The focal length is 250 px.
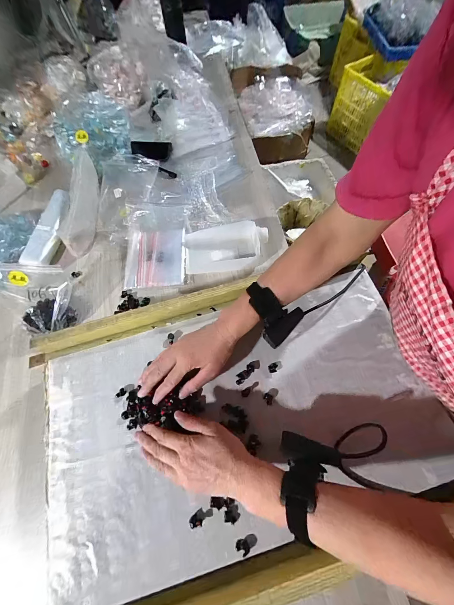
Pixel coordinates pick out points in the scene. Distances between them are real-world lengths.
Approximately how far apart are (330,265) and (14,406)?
0.64m

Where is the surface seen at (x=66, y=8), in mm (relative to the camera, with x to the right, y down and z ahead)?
(-465, -855, 739)

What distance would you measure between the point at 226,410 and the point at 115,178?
2.084 ft

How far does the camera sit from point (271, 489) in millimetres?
284

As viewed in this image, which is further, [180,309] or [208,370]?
[180,309]

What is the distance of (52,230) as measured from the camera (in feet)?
2.02

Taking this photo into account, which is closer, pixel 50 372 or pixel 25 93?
pixel 50 372

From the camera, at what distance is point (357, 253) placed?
0.34 m

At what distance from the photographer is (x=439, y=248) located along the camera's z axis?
0.20 metres

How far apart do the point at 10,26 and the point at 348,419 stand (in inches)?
56.29

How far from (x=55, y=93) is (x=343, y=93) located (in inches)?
65.12

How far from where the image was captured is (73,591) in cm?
32.1

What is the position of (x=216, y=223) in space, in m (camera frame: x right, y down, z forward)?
(-0.026, -0.205, 0.655)

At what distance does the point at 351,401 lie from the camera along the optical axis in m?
0.40

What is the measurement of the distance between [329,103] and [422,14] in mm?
593

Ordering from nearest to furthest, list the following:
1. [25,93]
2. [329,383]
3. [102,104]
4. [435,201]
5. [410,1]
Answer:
1. [435,201]
2. [329,383]
3. [102,104]
4. [25,93]
5. [410,1]

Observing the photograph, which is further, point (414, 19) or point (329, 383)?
point (414, 19)

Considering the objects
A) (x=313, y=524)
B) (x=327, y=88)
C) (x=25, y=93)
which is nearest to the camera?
(x=313, y=524)

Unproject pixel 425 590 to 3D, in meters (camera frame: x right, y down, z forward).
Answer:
(0.156, 0.226, 0.199)

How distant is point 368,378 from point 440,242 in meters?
0.27

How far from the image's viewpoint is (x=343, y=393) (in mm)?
402

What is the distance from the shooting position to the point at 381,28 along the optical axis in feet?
4.78

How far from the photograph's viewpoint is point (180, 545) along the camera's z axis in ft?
1.10
